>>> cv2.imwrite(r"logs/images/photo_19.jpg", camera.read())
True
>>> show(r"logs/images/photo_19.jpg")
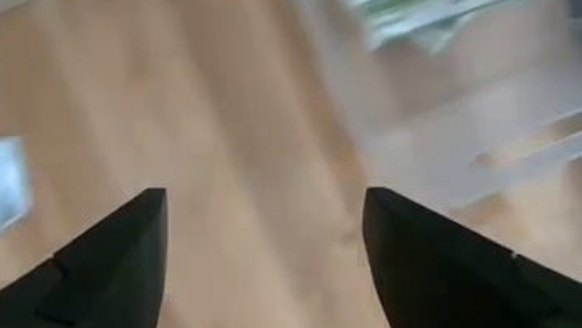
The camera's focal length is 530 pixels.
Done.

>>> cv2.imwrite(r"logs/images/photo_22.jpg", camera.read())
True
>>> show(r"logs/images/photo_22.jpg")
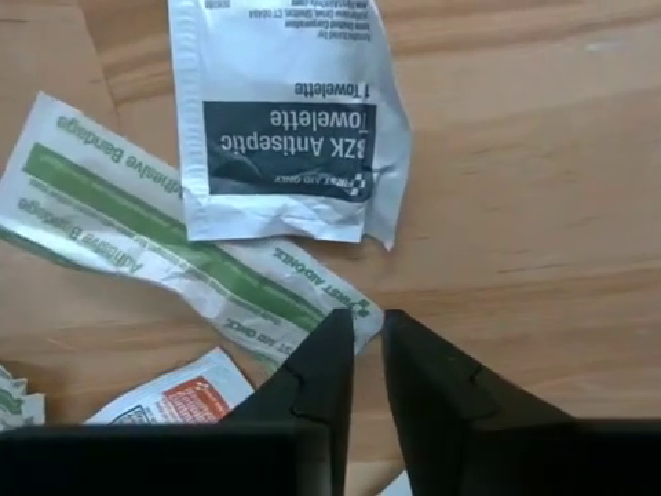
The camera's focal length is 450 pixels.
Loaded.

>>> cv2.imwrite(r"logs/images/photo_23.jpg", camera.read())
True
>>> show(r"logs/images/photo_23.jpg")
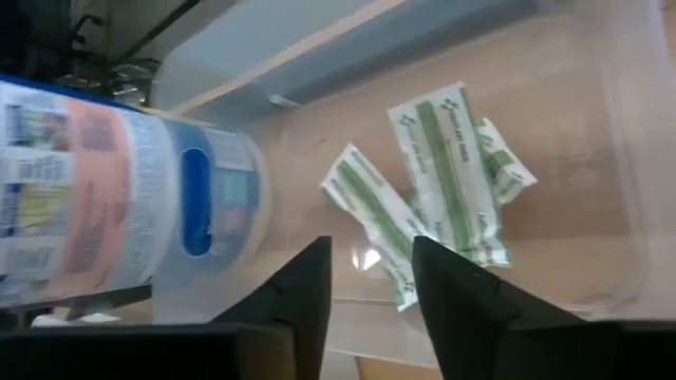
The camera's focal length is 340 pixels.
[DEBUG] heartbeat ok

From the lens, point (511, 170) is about 0.14 m away.
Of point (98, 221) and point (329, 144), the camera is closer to point (98, 221).
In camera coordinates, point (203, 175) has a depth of 0.19 m.
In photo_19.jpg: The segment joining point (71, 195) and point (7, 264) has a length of 0.05 m.
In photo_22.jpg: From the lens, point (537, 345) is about 0.11 m away.
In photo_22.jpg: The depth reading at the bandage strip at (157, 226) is 0.10 m.
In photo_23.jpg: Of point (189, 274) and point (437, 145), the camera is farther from point (189, 274).
